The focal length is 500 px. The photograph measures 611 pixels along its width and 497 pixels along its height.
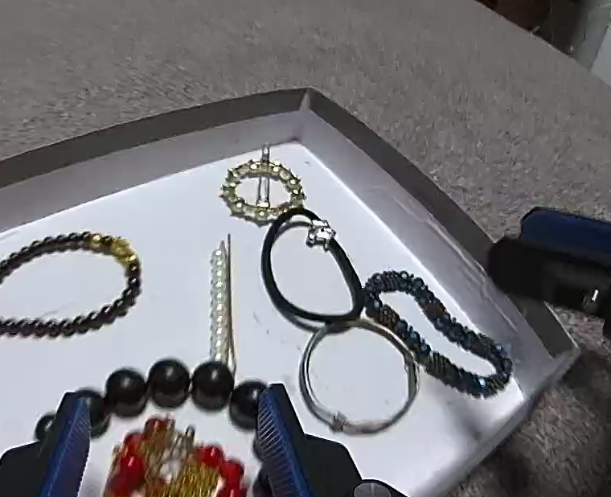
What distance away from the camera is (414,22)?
0.518 meters

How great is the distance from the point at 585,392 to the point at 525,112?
288 millimetres

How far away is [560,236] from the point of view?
0.577 ft

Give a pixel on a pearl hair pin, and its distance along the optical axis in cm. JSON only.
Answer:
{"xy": [219, 306], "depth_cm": 19.3}

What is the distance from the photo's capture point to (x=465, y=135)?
1.134 feet

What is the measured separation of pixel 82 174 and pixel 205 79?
148mm

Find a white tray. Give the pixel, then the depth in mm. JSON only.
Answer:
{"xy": [169, 273], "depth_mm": 199}

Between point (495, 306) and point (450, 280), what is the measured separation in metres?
0.026

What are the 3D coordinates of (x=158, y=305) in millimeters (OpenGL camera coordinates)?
(-57, -22, -187)

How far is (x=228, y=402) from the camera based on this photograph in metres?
0.164

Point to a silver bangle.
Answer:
[362,422]

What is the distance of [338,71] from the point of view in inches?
14.77

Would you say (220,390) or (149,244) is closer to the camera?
(220,390)

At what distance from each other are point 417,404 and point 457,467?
0.030 m

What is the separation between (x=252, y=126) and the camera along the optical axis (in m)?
0.255

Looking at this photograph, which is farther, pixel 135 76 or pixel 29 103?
pixel 135 76

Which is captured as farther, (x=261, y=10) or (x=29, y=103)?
(x=261, y=10)

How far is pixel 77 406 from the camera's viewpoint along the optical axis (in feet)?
0.331

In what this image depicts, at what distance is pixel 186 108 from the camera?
0.737ft

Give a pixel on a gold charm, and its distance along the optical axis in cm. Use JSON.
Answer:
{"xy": [116, 249], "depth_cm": 19.7}

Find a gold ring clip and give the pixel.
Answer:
[243, 207]

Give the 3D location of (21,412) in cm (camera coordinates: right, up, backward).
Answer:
(-9.6, -5.7, -14.3)
